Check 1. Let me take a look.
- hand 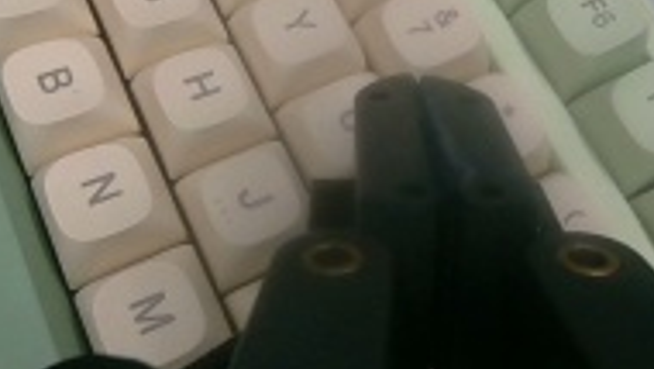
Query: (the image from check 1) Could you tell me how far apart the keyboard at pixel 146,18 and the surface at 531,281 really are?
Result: 74 mm
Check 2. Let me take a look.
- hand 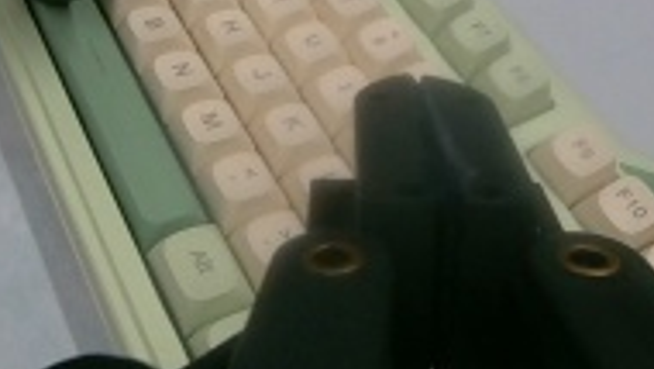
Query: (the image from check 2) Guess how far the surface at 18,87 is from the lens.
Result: 205 mm
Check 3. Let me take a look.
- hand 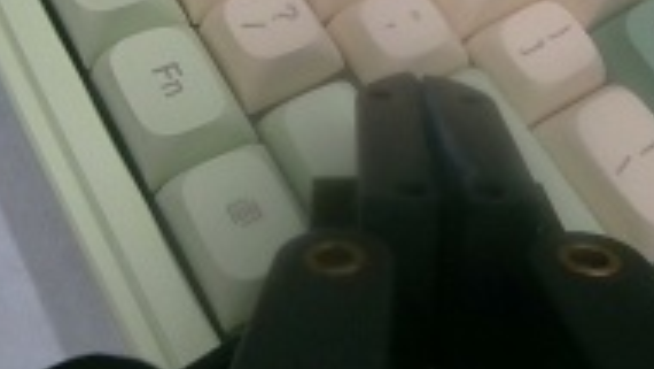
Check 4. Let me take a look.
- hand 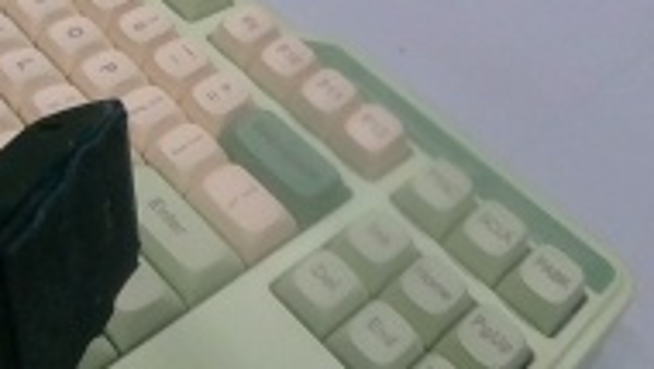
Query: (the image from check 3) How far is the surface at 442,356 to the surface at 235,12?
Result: 61 mm
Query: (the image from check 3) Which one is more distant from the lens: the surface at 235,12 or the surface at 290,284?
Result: The surface at 235,12
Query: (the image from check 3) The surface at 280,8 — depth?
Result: 116 mm
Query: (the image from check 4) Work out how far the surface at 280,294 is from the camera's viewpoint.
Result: 190 mm
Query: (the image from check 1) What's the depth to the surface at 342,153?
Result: 104 mm
